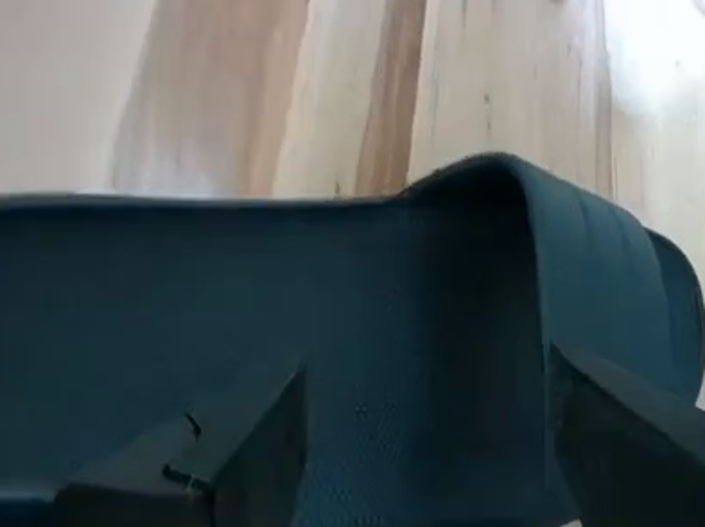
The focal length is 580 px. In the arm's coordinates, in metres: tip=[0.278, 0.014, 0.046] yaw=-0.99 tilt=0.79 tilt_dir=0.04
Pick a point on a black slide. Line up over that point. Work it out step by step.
Black slide: pixel (42, 318)
Where the gripper would land: (321, 398)
Gap right in the picture ≈ -0.071 m
Gap up in the picture ≈ 0.016 m
Picture right, in the arm's axes = (cos(yaw), sin(yaw)) = (cos(-0.99), sin(-0.99)) = (0.549, -0.836)
Picture up, in the arm's axes = (-sin(yaw), cos(yaw)) = (0.836, 0.549)
Move = gap right * picture right + gap up * picture up = -0.071 * (0.549, -0.836) + 0.016 * (0.836, 0.549) = (-0.026, 0.068) m
Goal = tip + move = (0.278, 0.014) + (-0.026, 0.068) = (0.252, 0.082) m
Length of the move = sqrt((-0.026)^2 + 0.068^2) = 0.073 m
Lined up already (within 0.02 m)? 0.073 >= 0.02, so no
